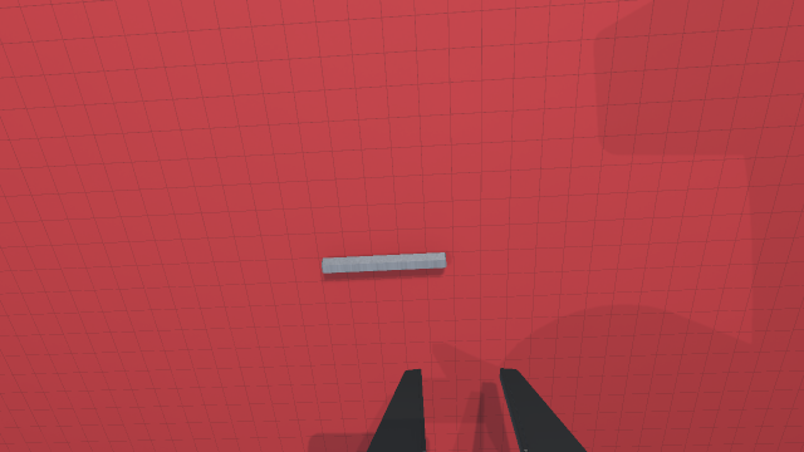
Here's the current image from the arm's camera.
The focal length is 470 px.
Right now, the driver bit is four centimetres from the gripper tips.
Distance from the claw tips to pixel (73, 379) is estimated at sixteen centimetres.
For the TCP to aim directly at pixel (601, 281), the required in-plane correction is five centimetres right and two centimetres up.
